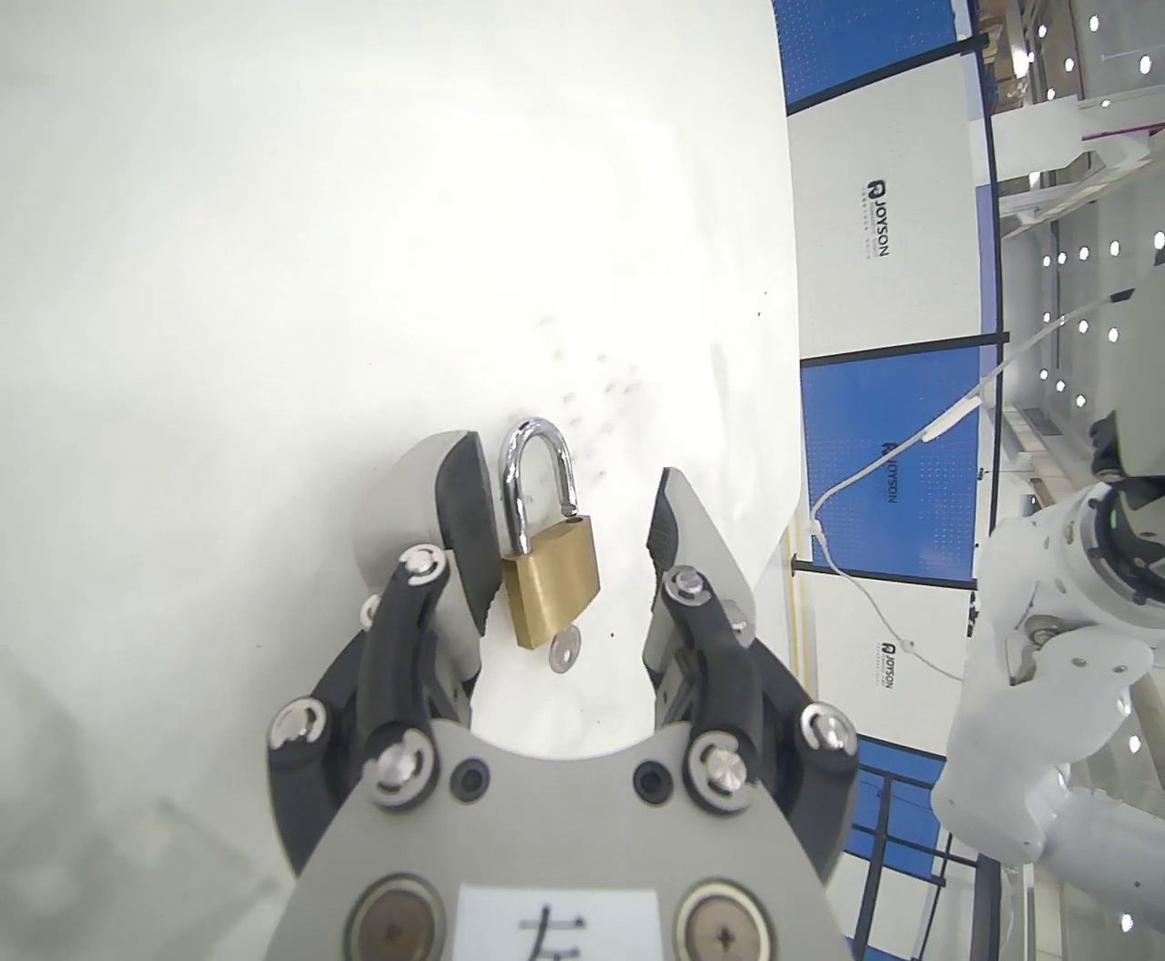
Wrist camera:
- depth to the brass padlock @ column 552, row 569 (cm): 14.7
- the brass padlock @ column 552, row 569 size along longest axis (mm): 75
